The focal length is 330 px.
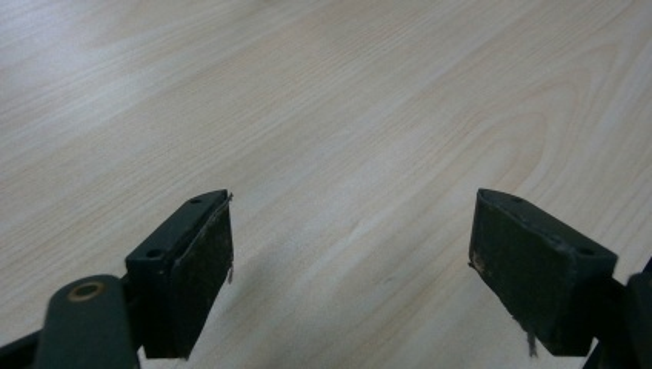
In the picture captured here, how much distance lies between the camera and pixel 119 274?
115mm

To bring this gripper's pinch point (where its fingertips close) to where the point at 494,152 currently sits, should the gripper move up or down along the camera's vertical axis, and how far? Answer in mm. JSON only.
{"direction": "up", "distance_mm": 21}

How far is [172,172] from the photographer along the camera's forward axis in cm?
13.5

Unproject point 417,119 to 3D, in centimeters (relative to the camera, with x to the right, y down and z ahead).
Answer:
(4.2, -3.0, 15.3)

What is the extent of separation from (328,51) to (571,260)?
0.147 meters

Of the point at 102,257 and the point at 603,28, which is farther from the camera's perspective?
the point at 603,28

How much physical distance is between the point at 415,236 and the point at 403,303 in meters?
0.025

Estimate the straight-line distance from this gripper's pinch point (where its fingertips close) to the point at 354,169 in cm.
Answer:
2.8

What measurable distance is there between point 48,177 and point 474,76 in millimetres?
196

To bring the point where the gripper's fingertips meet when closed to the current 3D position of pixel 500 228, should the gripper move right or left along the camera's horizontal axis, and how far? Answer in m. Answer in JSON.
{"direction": "right", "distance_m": 0.034}

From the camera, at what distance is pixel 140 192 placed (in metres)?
0.130

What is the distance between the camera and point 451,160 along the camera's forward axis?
0.465 ft

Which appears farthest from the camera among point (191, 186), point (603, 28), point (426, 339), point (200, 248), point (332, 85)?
point (603, 28)

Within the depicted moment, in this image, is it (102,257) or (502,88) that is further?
(502,88)

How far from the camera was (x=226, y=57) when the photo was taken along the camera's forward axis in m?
0.170

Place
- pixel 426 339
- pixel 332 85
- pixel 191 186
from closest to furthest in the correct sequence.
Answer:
pixel 426 339 → pixel 191 186 → pixel 332 85

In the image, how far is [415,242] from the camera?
0.123 m

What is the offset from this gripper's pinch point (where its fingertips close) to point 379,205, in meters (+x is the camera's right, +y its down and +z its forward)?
(0.011, 0.001, 0.017)

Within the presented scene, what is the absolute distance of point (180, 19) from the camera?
18.4 cm

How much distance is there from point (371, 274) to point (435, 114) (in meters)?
0.082

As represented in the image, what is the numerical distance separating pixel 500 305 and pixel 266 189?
0.094m

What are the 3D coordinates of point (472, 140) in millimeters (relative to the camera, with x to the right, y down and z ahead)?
(65, -20, 147)

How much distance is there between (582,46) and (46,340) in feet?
0.802

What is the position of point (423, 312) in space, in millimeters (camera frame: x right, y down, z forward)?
(33, 43, 111)

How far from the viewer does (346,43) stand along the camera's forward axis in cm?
17.7

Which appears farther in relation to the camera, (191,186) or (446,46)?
(446,46)

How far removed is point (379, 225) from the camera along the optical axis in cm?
12.6
